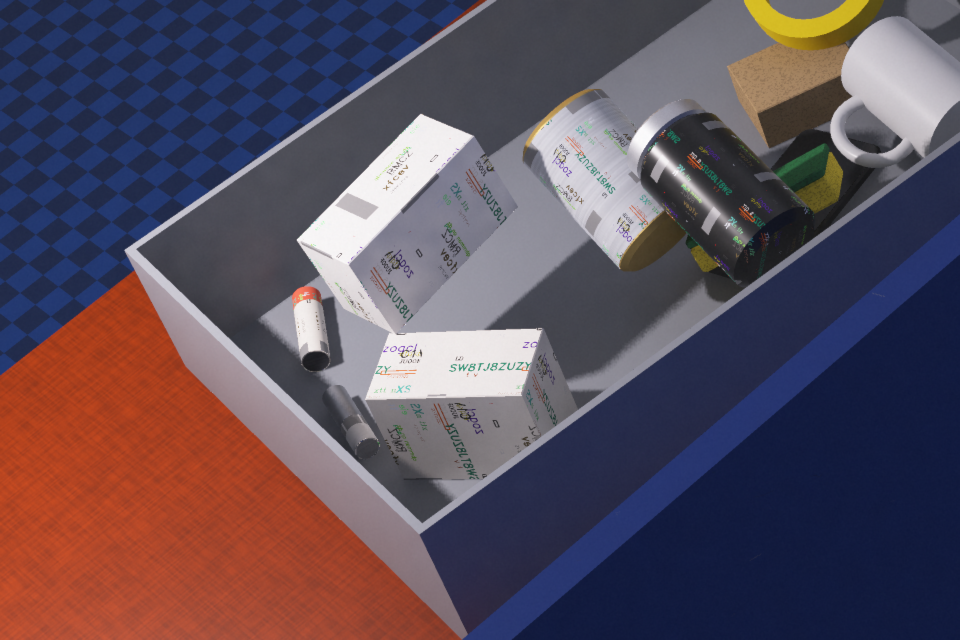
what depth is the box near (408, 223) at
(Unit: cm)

232

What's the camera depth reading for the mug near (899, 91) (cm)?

239

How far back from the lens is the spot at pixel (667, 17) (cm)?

261

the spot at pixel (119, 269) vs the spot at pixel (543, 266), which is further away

spot at pixel (119, 269)

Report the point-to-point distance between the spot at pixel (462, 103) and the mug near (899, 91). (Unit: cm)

34

